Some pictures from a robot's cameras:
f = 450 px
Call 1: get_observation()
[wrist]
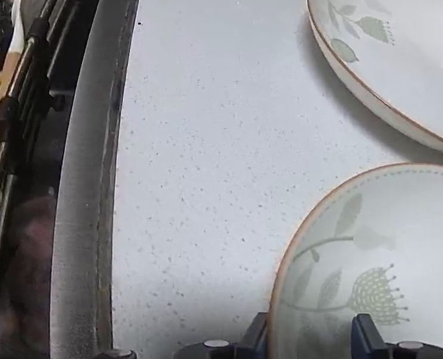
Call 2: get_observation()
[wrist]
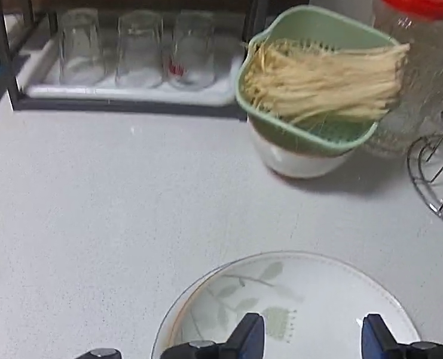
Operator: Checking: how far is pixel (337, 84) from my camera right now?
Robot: approx. 14.7 inches
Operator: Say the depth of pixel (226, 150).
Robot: approx. 18.9 inches
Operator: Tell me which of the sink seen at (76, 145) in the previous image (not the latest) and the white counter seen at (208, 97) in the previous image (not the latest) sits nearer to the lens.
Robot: the sink
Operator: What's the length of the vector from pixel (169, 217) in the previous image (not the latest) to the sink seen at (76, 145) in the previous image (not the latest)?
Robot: approx. 2.2 inches
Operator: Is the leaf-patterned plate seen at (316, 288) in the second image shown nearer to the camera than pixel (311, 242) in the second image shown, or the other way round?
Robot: the leaf-patterned plate seen at (316, 288) in the second image shown
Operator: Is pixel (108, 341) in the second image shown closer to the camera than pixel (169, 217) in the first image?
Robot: no
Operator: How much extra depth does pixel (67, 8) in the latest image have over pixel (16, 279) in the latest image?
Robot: approx. 5.8 inches
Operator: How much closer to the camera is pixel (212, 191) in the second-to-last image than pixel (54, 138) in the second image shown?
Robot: 10.9 inches
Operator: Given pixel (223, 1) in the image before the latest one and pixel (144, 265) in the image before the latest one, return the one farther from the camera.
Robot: pixel (223, 1) in the image before the latest one
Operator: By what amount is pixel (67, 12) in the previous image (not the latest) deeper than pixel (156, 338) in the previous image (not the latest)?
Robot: approx. 5.5 inches
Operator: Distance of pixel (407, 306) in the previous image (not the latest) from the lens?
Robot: approx. 7.1 inches
